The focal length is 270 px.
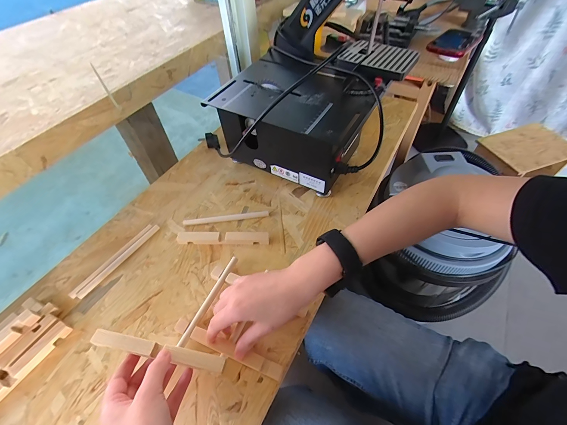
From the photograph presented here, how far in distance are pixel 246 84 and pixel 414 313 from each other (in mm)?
687

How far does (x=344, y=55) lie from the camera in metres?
0.518

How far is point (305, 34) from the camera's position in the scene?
0.533 m

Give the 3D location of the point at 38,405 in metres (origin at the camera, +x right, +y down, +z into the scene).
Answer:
(-0.291, 0.230, 0.322)

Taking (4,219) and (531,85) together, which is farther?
(4,219)

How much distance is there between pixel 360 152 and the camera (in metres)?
0.583

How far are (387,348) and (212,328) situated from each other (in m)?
0.287

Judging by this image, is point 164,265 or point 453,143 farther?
point 453,143

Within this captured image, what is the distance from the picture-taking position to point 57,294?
405mm

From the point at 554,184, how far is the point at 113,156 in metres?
1.876

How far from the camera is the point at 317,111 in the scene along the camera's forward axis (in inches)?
17.20

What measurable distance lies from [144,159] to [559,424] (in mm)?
863

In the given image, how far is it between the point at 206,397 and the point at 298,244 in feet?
0.786

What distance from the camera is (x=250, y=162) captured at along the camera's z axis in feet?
1.794

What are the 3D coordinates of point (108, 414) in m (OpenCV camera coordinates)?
(-0.155, 0.179, 0.241)

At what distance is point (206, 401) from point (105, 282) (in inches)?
9.32

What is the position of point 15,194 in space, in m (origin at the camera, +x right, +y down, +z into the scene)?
(-1.362, -0.090, 1.382)

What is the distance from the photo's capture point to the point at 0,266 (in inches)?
48.31

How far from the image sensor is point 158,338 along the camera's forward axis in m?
0.365

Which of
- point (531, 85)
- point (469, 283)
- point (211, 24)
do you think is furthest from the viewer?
point (531, 85)

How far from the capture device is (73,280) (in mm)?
421

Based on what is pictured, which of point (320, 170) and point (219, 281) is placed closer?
point (219, 281)

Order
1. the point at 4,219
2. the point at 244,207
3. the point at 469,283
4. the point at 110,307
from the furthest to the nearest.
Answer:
1. the point at 4,219
2. the point at 469,283
3. the point at 244,207
4. the point at 110,307
